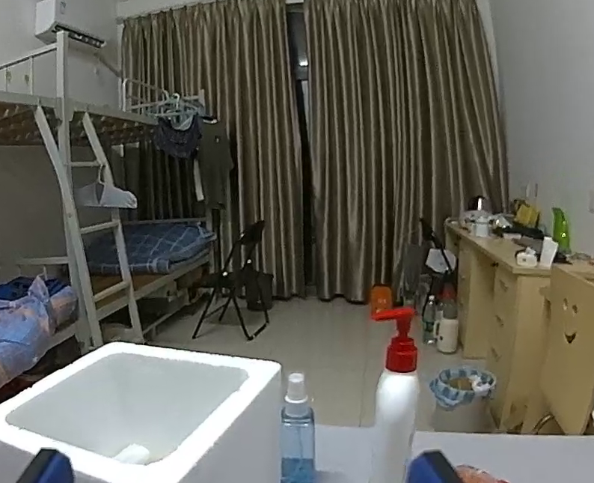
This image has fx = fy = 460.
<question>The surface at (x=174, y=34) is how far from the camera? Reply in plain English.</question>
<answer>I'd estimate 12.8 feet.</answer>
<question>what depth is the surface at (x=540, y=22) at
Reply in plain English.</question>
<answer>Approximately 8.0 feet.</answer>
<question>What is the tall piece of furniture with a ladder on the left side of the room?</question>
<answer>A bunk bed</answer>
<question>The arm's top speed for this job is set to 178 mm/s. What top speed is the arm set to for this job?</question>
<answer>178 mm/s</answer>
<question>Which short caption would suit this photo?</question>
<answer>A dorm room with bunk beds and closed curtains, seen from behind a tabletop.</answer>
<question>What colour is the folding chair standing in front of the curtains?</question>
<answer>The folding chair is black.</answer>
